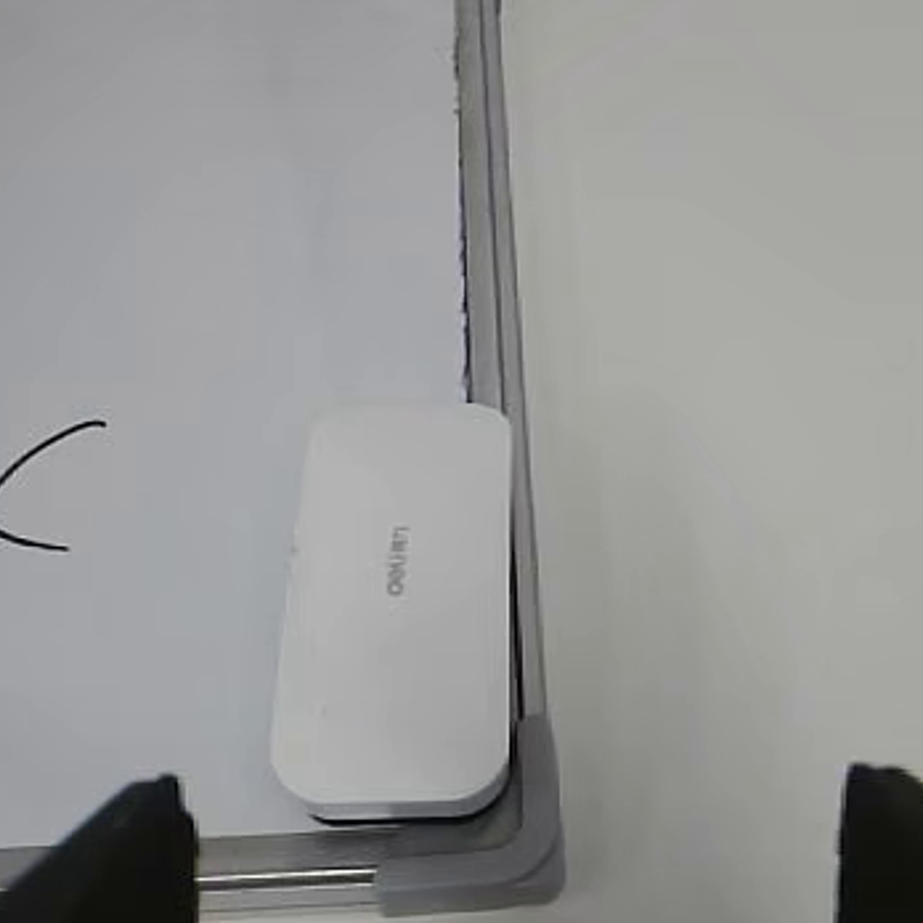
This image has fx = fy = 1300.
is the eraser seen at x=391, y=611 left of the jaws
yes
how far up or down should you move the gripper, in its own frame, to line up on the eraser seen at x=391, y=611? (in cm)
down by 7.9
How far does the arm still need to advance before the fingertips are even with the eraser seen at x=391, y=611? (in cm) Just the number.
22.1
